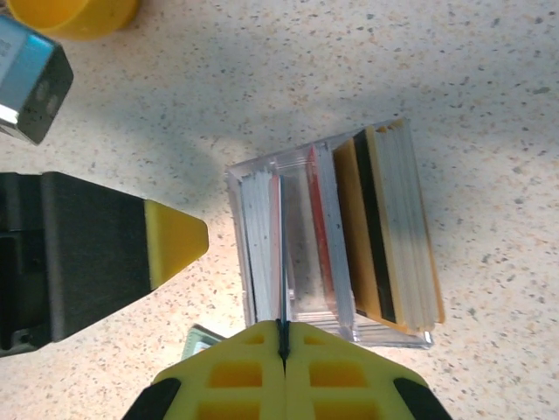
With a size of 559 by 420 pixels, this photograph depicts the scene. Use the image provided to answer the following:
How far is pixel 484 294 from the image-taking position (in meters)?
0.195

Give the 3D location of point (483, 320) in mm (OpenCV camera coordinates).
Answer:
(117, 61, 195)

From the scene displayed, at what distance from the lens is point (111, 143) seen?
29.8cm

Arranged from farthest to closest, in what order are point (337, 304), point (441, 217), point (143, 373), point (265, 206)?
point (143, 373) → point (441, 217) → point (265, 206) → point (337, 304)

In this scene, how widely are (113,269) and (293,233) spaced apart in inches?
5.14

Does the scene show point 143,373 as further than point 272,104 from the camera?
Yes

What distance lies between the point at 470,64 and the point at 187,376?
21.9 centimetres

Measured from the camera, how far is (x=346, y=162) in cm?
16.6

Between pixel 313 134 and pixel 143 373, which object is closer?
pixel 313 134

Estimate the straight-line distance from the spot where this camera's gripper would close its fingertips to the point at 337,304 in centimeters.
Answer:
7.1

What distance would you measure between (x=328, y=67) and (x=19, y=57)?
16.8 centimetres

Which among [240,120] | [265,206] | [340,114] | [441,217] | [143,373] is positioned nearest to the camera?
[265,206]

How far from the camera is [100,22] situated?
0.833 feet

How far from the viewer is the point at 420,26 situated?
0.679 feet

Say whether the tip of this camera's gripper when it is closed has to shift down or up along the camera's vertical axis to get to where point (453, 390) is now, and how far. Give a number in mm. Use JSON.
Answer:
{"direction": "down", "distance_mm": 70}

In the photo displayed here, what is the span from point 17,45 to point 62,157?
0.681ft

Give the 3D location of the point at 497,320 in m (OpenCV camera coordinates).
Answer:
(0.123, 0.061, 0.192)

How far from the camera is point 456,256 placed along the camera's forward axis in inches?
7.87

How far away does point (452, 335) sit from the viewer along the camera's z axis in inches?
7.89

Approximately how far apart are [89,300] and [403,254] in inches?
4.73

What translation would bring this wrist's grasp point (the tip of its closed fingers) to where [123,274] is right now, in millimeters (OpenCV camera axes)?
(-60, -12, 34)

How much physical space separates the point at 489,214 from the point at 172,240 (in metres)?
0.173

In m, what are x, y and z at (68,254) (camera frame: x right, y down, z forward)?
(-0.074, 0.014, 0.118)

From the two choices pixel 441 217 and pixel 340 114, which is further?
pixel 340 114

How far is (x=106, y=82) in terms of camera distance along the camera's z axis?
0.300 metres

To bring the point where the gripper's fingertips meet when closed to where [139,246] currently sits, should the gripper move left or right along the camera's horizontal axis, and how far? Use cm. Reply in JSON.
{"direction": "left", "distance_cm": 5.5}

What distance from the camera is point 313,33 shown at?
0.760ft
